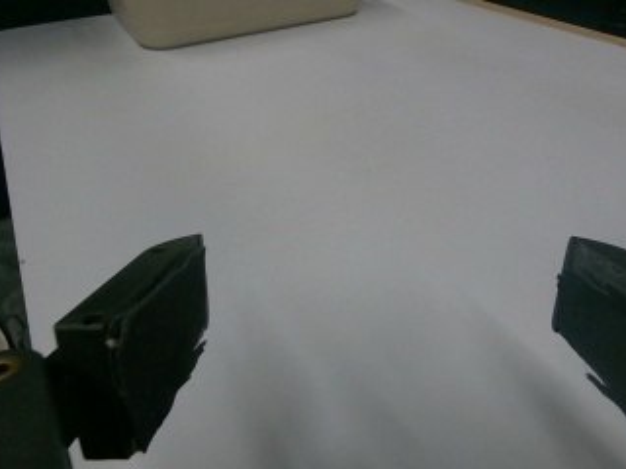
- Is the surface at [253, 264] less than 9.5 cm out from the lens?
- No
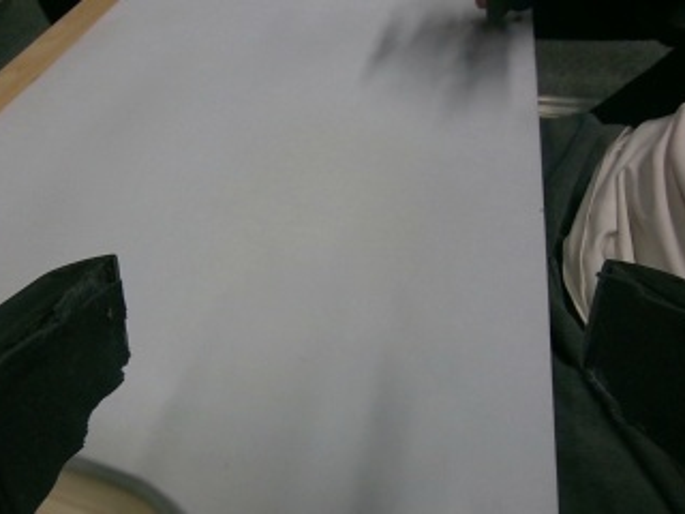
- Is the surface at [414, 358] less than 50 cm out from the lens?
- Yes
